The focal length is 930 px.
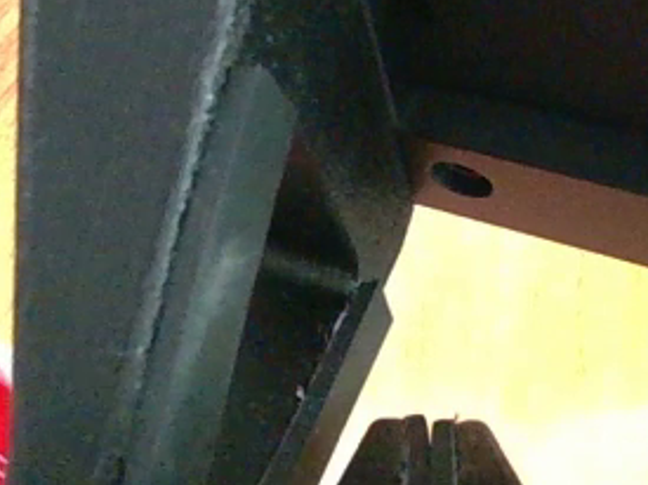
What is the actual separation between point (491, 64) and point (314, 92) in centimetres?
2.8

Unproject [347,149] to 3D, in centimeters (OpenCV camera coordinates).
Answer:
(0.2, -0.9, 8.4)

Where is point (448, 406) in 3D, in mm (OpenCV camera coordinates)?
(35, 44, 256)

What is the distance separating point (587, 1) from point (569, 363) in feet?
0.750

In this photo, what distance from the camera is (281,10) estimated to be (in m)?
0.061

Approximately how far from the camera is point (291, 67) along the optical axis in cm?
6.5

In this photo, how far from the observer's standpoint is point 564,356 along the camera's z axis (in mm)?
292

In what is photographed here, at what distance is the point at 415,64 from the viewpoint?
97 millimetres

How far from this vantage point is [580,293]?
0.309 meters

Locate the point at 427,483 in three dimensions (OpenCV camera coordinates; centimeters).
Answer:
(0.9, 2.0, 8.1)

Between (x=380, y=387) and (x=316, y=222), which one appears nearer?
(x=316, y=222)

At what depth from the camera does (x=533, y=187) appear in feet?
0.324

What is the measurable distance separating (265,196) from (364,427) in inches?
7.11

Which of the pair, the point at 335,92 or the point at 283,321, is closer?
the point at 335,92

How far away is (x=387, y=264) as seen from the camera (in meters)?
0.107

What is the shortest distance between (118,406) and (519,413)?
228mm

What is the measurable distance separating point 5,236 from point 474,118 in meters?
0.133

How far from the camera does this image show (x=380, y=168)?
9.6 centimetres

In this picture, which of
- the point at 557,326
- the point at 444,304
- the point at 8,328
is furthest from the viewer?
the point at 557,326

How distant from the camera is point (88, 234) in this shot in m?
0.058

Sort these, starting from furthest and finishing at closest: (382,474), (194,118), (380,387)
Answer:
1. (380,387)
2. (382,474)
3. (194,118)

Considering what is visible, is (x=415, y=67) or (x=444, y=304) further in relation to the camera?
(x=444, y=304)
